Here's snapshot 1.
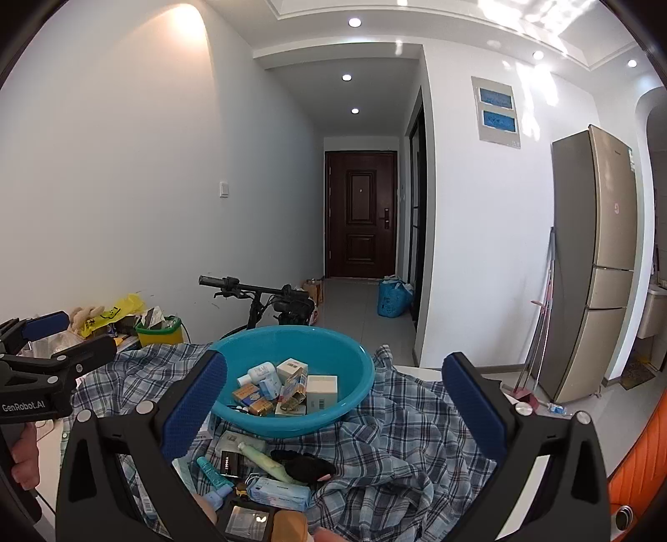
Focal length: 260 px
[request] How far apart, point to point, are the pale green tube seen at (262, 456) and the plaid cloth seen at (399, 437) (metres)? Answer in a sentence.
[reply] The vector from the pale green tube seen at (262, 456) to the plaid cloth seen at (399, 437) has a length of 0.23 metres.
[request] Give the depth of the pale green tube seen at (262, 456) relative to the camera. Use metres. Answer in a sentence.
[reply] From where the picture was taken, the pale green tube seen at (262, 456) is about 0.30 metres away.
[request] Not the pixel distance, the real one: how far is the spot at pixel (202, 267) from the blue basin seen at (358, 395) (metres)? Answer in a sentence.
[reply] Going straight from the spot at pixel (202, 267) to the blue basin seen at (358, 395) covers 1.19 metres.
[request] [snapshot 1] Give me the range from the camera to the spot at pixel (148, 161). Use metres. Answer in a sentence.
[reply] The distance from the camera to the spot at pixel (148, 161) is 0.77 metres.
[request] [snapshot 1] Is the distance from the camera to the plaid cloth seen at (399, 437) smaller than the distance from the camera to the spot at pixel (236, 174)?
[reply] Yes
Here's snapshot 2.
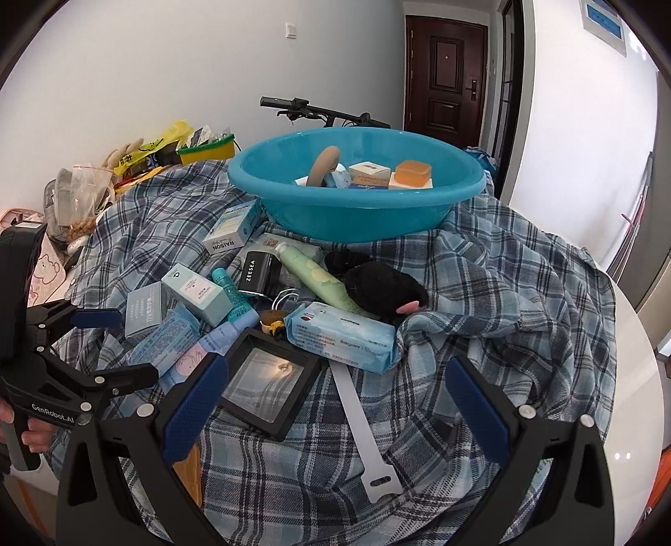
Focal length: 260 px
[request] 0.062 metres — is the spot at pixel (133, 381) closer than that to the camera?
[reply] No
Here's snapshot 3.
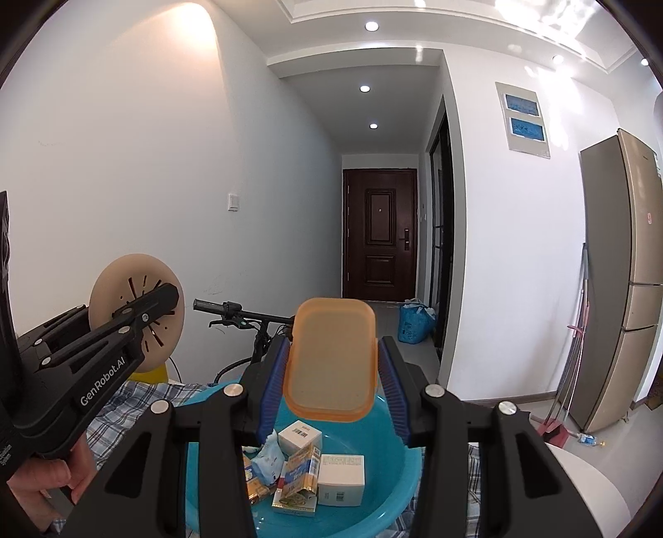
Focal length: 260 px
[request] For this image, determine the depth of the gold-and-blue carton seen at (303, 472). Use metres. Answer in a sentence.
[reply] The estimated depth of the gold-and-blue carton seen at (303, 472) from the camera is 0.24 metres.
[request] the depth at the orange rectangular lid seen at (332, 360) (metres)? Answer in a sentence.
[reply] Looking through the camera, the orange rectangular lid seen at (332, 360) is about 0.11 metres away.
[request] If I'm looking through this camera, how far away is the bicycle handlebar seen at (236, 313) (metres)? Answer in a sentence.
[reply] Judging by eye, the bicycle handlebar seen at (236, 313) is 0.74 metres from the camera.
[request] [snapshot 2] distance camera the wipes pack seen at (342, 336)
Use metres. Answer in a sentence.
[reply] Seen from the camera, the wipes pack seen at (342, 336) lies at a depth of 0.17 metres.
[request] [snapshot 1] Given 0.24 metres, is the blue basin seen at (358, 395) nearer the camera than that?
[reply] No
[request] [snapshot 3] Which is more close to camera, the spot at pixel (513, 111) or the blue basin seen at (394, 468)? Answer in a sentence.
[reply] Depth-wise, of the spot at pixel (513, 111) and the blue basin seen at (394, 468), the nearer is the blue basin seen at (394, 468).
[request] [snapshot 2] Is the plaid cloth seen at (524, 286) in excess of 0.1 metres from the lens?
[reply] Yes
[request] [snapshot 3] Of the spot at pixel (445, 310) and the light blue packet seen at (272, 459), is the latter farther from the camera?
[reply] No
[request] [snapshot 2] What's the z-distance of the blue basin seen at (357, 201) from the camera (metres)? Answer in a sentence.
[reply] Measured from the camera, the blue basin seen at (357, 201) is 0.20 metres away.
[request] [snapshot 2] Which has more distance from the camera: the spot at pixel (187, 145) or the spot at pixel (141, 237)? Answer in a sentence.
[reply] Between the spot at pixel (141, 237) and the spot at pixel (187, 145), the greater distance from the camera belongs to the spot at pixel (187, 145).
